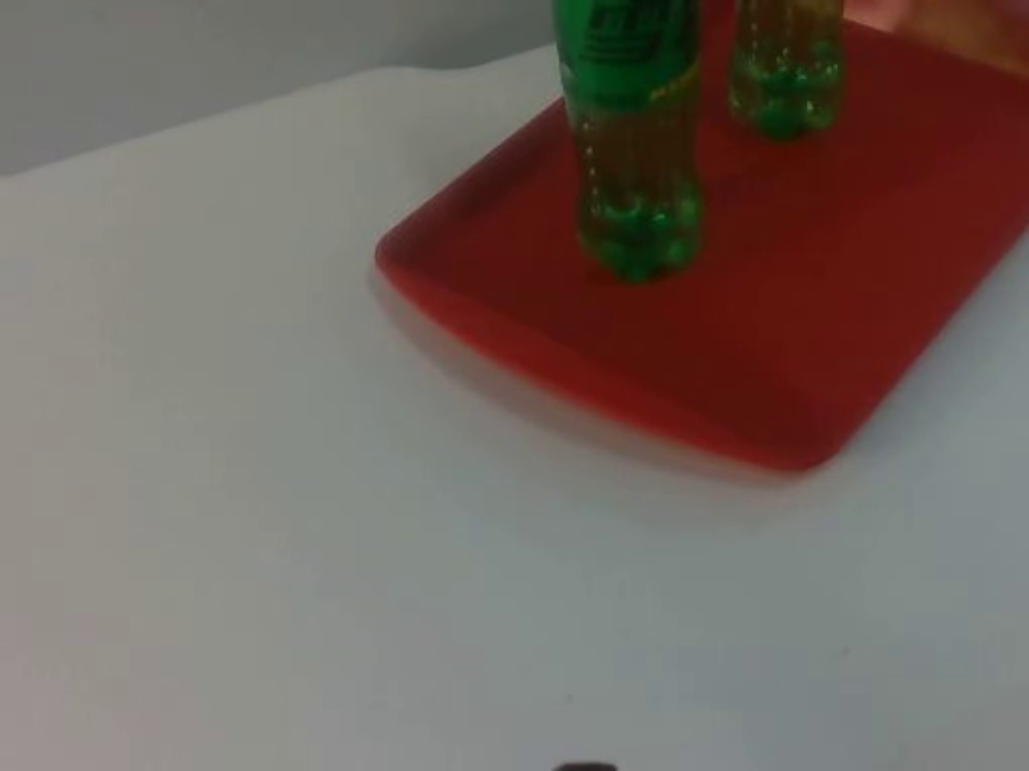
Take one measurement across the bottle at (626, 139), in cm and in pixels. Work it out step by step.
Physical span ≈ 5.4 cm
Endpoints: (573, 140), (694, 139)
Span in the image = sqrt((694 - 573)^2 + (140 - 139)^2) = 121 px
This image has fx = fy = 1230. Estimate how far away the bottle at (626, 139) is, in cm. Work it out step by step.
Depth = focal length * physical span / span in the image = 1230 * 5.4 / 121 = 54.9 cm
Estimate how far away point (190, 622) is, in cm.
48.3
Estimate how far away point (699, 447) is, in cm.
51.5
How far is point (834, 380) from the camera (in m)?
0.55
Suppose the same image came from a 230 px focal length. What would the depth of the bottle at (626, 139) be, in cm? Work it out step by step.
Depth = focal length * physical span / span in the image = 230 * 5.4 / 121 = 10.3 cm
